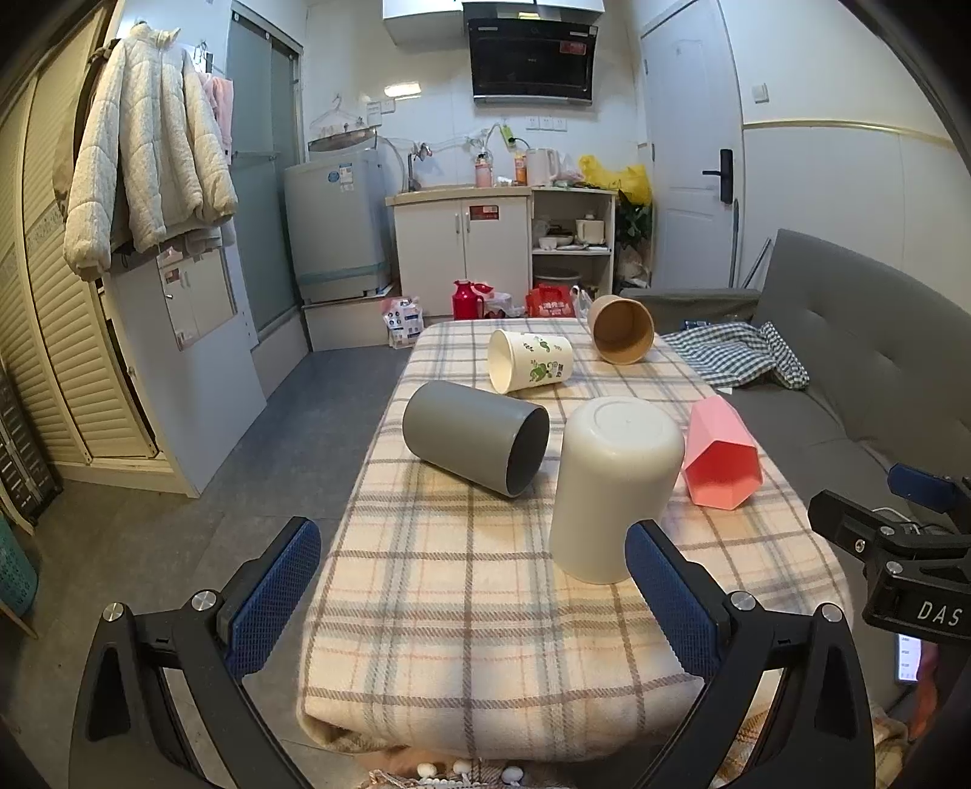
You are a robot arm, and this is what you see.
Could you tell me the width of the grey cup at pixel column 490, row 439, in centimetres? The grey cup at pixel column 490, row 439: about 6.6 centimetres.
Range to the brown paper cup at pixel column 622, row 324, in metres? It's about 0.504 metres away.
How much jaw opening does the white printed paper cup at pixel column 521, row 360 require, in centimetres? Best guess: 5.8 centimetres.
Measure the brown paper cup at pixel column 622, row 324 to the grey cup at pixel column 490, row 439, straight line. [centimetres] About 35.6 centimetres apart.
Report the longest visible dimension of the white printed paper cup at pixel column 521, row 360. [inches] 3.9 inches, roughly.
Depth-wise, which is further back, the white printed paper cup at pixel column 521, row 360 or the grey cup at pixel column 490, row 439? The white printed paper cup is farther.
